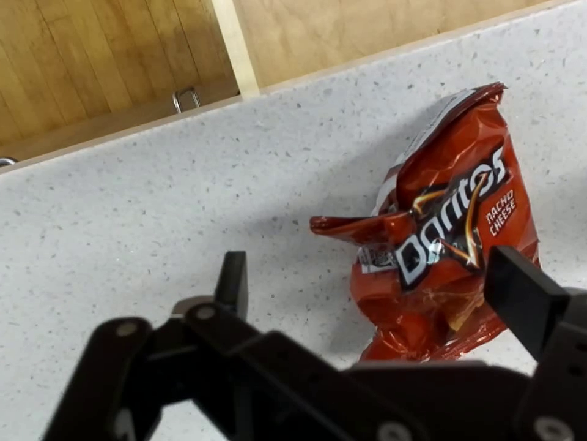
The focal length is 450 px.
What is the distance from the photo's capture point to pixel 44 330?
0.282 meters

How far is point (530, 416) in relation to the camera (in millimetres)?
72

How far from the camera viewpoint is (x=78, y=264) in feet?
0.868

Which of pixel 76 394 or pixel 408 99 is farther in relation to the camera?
pixel 408 99

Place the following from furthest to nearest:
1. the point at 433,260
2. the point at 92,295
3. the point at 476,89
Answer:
the point at 92,295, the point at 476,89, the point at 433,260

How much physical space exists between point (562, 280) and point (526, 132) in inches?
3.95

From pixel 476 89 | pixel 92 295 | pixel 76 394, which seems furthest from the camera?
pixel 92 295

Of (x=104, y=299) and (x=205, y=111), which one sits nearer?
(x=205, y=111)

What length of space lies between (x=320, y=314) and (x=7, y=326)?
199 mm

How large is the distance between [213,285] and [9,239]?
4.78 inches

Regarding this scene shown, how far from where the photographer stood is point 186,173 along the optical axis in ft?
0.805

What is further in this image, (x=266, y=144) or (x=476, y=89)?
(x=266, y=144)

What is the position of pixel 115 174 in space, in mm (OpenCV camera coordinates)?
(-98, -26, 244)

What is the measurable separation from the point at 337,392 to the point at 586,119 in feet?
0.774

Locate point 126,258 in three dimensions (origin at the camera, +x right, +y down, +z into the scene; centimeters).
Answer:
(-10.0, 2.2, 26.4)

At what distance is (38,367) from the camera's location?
0.960 ft

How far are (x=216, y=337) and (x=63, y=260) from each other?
0.200 meters

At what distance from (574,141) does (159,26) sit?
3.143ft

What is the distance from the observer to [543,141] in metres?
0.246

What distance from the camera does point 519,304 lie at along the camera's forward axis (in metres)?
0.139

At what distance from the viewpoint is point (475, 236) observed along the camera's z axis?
0.695ft

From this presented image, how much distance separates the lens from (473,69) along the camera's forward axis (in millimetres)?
230

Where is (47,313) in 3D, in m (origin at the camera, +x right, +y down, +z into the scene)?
(-0.154, 0.058, 0.277)
